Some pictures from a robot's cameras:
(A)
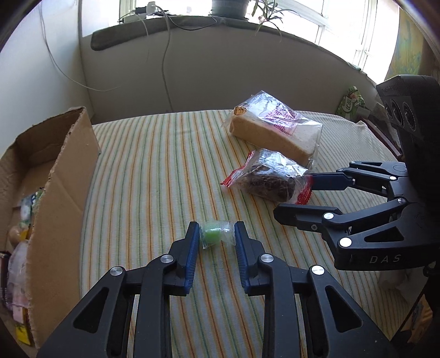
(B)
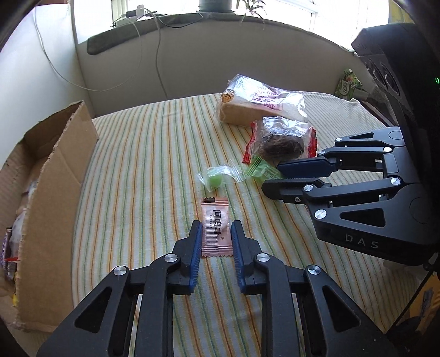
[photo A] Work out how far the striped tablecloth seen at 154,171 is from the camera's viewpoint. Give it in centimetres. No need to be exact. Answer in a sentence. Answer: Seen from the camera, the striped tablecloth seen at 154,171 lies at a depth of 16 centimeters.
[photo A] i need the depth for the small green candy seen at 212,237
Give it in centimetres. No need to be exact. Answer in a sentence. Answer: The z-distance from the camera to the small green candy seen at 212,237 is 12 centimeters.
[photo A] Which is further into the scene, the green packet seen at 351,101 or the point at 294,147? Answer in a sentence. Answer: Between the green packet seen at 351,101 and the point at 294,147, the one lying at greater depth is the green packet seen at 351,101.
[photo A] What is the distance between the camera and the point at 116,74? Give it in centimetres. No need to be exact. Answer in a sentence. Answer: From the lens, the point at 116,74 is about 40 centimeters away.
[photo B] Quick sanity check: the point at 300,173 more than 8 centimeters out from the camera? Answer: yes
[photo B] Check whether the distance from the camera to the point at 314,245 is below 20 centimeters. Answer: yes
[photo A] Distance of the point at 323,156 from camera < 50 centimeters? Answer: yes
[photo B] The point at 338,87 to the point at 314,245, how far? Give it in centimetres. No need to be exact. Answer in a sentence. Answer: Measured in 3D, the distance from the point at 338,87 to the point at 314,245 is 98 centimeters.
